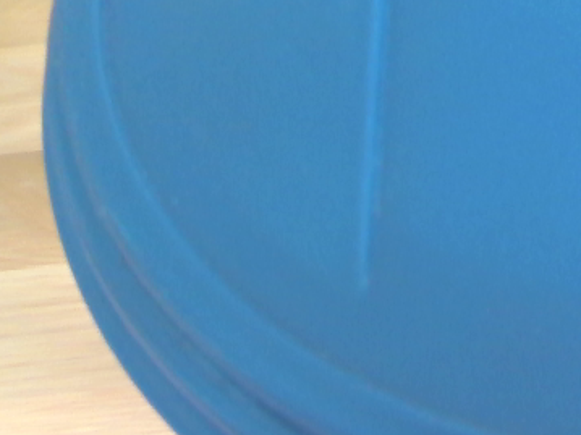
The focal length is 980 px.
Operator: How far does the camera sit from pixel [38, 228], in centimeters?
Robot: 39.6 cm.
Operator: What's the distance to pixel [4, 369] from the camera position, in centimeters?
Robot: 37.6 cm.
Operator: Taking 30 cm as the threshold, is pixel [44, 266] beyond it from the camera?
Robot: Yes.
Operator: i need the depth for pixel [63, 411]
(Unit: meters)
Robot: 0.370 m.
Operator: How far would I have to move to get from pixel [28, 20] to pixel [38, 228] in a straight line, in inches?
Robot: 3.9 in.
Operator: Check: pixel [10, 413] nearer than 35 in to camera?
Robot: Yes.
